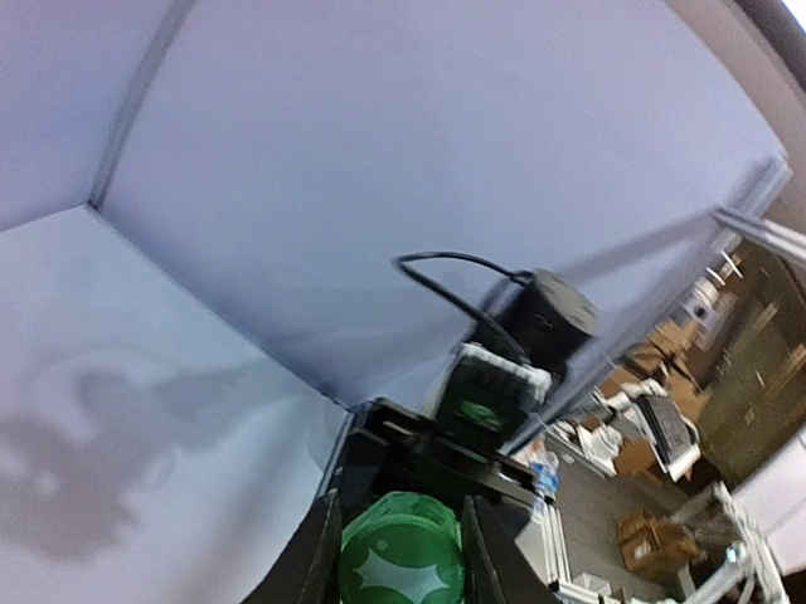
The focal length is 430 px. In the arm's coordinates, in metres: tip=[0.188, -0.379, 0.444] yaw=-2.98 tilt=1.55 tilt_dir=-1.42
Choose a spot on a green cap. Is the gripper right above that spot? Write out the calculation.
Green cap: pixel (401, 548)
Going straight down, the gripper lands at: (401, 518)
Error right in the picture ≈ -0.001 m
Error up in the picture ≈ -0.009 m
Picture right, in the arm's axes = (cos(yaw), sin(yaw)) = (cos(-2.98), sin(-2.98)) = (-0.987, -0.161)
Picture up, in the arm's axes = (-sin(yaw), cos(yaw)) = (0.161, -0.987)
Move = error right × picture right + error up × picture up = -0.001 × (-0.987, -0.161) + (-0.009) × (0.161, -0.987) = (0.000, 0.009) m
New position = tip + move = (0.188, -0.379) + (0.000, 0.009) = (0.188, -0.370) m
Length of the move = √(0.000² + 0.009²) = 0.009 m
Lined up (within 0.02 m)? 0.009 < 0.02, so yes
